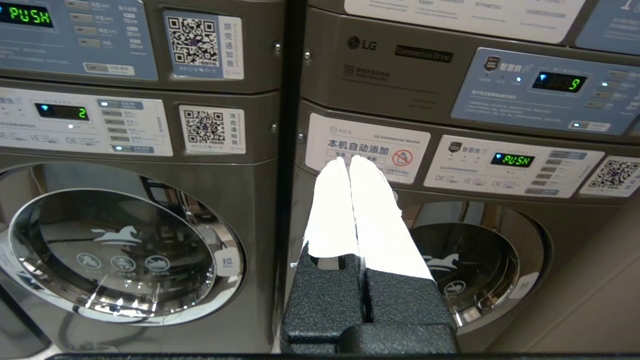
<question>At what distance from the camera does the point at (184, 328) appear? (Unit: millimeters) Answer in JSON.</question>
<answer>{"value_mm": 907}</answer>
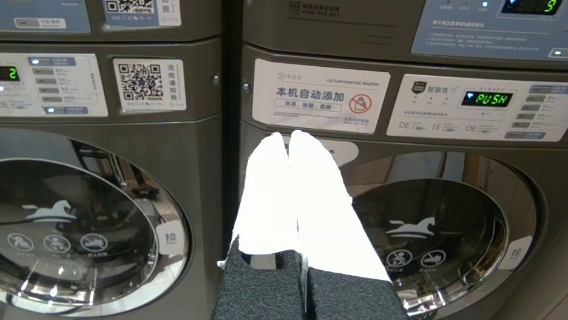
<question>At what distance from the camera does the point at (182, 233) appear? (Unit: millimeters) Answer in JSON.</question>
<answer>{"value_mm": 790}</answer>
